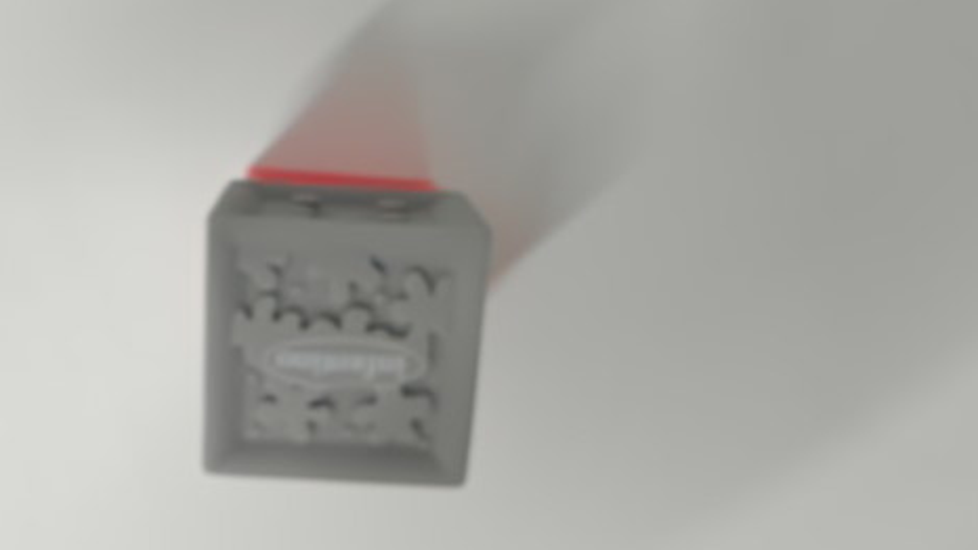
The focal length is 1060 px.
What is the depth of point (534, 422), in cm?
32.7
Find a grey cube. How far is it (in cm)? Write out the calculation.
Pixel: (347, 290)
Opposite edges: (209, 325), (479, 340)
Size in pixels = √((479 − 209)² + (340 − 325)²) = 270 px
Real size ≈ 5.4 cm
Distance from the camera = focal length × real size ÷ size in pixels = 1060 × 5.4 ÷ 270 = 21.2 cm
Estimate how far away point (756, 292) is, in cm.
31.5
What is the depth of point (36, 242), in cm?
31.0
